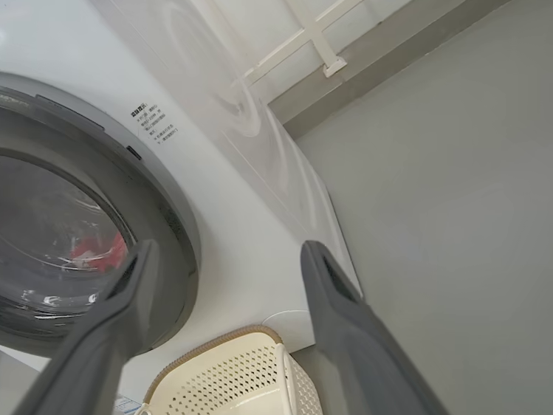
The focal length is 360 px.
What is the depth value of the spot at pixel (x=60, y=288)? I need it in inches. Use a full sentence. -> The estimated depth of the spot at pixel (x=60, y=288) from the camera is 22.8 inches.
Which sits closer to the camera, the spot at pixel (x=30, y=146) or the spot at pixel (x=542, y=414), in this frame? Use a full sentence. -> Of the spot at pixel (x=542, y=414) and the spot at pixel (x=30, y=146), the one nearer the lens is the spot at pixel (x=30, y=146).
Which of the two, the spot at pixel (x=136, y=66) or the spot at pixel (x=363, y=261), is further from the camera? Use a full sentence. -> Comparing how far the spot at pixel (x=136, y=66) and the spot at pixel (x=363, y=261) are from the camera, the farther is the spot at pixel (x=363, y=261).
What's the depth of the spot at pixel (x=391, y=162) in this frame? I need it in inches. Use a full sentence. -> The range from the camera to the spot at pixel (x=391, y=162) is 34.3 inches.
Camera distance of the spot at pixel (x=414, y=280)? I need it in inches. Use a full sentence. -> Relative to the camera, the spot at pixel (x=414, y=280) sits at a depth of 25.0 inches.
